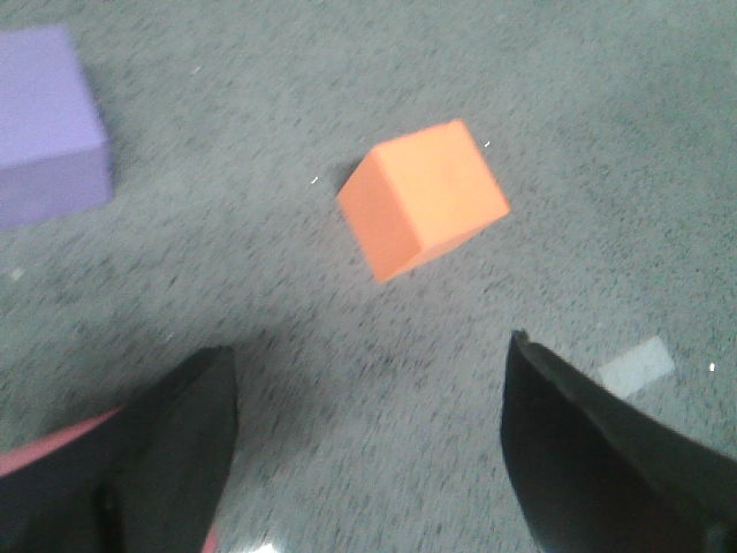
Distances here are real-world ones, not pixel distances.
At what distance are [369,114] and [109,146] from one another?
15.8 cm

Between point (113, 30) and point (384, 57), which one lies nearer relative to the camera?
point (113, 30)

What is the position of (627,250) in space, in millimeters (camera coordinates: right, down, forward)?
(185, 0, 409)

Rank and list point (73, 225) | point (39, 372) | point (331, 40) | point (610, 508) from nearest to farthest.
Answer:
point (610, 508)
point (39, 372)
point (73, 225)
point (331, 40)

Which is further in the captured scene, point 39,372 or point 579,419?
point 39,372

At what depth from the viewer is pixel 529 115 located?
1.384 feet

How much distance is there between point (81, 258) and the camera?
28.0cm

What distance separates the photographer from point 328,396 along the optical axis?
11.79 inches

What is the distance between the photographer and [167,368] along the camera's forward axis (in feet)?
0.908

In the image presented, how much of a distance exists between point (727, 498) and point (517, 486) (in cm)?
4.6

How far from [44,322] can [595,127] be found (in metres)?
0.394

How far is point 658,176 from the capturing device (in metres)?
0.448

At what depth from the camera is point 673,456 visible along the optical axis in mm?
73

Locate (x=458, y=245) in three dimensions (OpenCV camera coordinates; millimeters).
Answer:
(57, -3, 361)

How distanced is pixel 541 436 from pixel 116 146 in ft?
0.916

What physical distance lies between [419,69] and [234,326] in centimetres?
22.5

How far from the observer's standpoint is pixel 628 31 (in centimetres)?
50.0

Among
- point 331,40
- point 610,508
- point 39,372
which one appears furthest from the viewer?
point 331,40

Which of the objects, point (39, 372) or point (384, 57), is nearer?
point (39, 372)

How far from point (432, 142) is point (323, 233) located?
8.3cm

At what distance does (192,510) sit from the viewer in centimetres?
9.2

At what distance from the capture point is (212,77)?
1.115ft

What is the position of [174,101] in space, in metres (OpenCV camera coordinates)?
(-0.112, -0.085, 0.326)
